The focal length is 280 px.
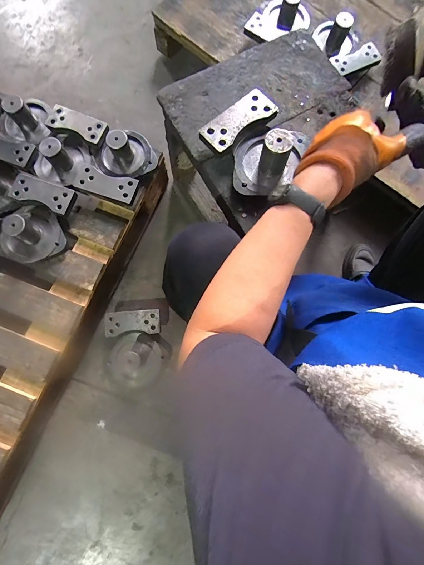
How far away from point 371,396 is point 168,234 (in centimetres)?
75.4

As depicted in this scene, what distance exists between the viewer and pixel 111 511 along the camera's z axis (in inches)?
28.32

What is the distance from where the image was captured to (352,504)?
0.11 metres

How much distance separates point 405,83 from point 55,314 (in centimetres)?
75.1

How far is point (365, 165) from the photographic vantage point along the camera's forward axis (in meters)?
0.28

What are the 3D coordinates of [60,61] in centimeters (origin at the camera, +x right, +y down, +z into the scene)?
(-52.5, -76.8, 98.6)

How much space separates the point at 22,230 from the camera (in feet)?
2.05

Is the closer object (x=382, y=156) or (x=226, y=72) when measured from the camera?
(x=382, y=156)

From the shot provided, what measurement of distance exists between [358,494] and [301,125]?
62.1 cm

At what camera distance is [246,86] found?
23.39 inches

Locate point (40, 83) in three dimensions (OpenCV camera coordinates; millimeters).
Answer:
(-555, -646, 920)

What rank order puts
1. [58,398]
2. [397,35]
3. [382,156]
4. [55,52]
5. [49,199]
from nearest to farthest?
[382,156] < [397,35] < [49,199] < [58,398] < [55,52]

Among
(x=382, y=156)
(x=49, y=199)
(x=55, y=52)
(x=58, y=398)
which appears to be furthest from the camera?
(x=55, y=52)

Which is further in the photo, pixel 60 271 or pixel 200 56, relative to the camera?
pixel 200 56

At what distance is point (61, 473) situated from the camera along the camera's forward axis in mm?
726

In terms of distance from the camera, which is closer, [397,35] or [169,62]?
[397,35]

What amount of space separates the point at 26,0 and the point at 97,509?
1.71m

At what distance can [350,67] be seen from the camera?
77.9 centimetres

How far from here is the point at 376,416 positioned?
5.15 inches

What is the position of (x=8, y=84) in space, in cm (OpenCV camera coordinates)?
(-69.5, -67.6, 97.1)

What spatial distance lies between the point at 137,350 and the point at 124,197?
39.6 centimetres

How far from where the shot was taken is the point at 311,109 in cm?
57.9

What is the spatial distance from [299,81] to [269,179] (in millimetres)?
244
